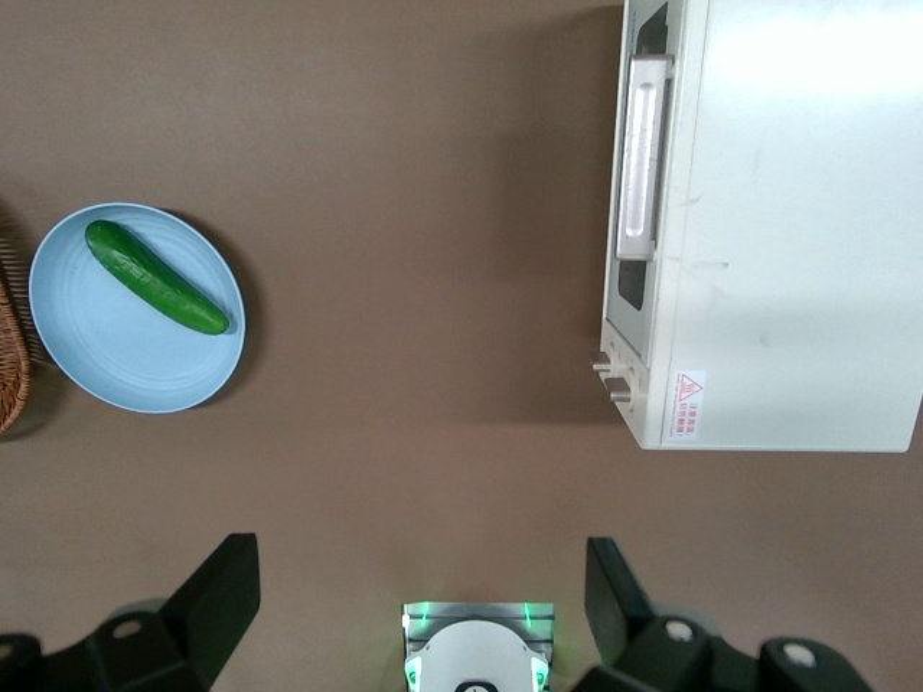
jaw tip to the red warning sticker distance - 30.1 centimeters
